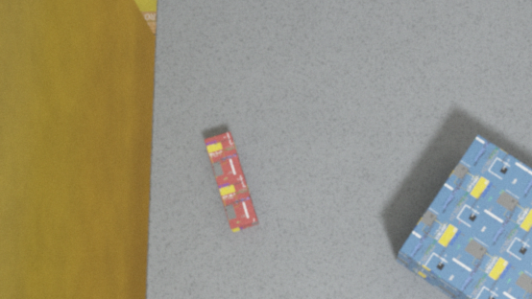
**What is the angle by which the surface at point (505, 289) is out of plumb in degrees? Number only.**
90

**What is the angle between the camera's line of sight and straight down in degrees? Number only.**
16

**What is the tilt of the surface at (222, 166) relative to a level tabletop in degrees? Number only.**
0

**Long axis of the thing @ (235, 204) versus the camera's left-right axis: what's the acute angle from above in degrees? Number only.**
73

